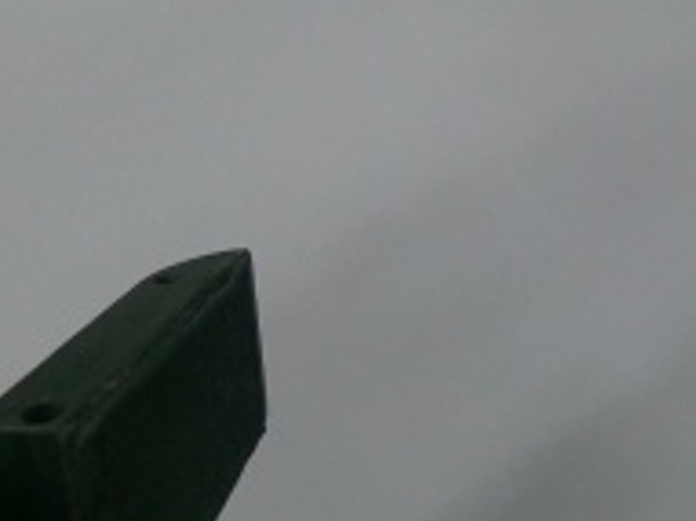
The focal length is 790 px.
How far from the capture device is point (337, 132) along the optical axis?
0.210 meters

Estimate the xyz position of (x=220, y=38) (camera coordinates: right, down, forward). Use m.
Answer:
(-0.037, -0.066, 0.246)

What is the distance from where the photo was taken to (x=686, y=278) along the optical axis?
6.23 inches

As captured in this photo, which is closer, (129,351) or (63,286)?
(129,351)

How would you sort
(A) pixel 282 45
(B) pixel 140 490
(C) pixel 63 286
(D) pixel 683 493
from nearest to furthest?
(B) pixel 140 490 < (D) pixel 683 493 < (C) pixel 63 286 < (A) pixel 282 45

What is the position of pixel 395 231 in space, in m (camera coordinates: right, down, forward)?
(0.012, -0.007, 0.187)

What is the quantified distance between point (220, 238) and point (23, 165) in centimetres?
6.9

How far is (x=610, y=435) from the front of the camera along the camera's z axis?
0.477ft

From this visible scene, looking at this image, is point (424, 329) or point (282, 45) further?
point (282, 45)

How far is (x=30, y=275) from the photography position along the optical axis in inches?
8.31

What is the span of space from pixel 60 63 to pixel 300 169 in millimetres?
97

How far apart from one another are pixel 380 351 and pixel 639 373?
0.054 m

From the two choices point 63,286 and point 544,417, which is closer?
point 544,417

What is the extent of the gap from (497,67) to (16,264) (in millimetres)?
131

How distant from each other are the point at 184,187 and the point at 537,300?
0.322ft

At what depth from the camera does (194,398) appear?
0.087 metres

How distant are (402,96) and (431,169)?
0.028 meters

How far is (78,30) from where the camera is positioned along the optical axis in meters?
0.266

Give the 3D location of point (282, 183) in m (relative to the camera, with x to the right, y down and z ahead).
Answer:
(-0.015, -0.019, 0.206)

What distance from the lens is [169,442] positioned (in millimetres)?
83

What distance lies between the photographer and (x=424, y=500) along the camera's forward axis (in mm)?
150

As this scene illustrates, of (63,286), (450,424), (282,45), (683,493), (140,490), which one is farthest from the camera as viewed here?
(282,45)

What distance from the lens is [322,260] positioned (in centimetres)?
18.8
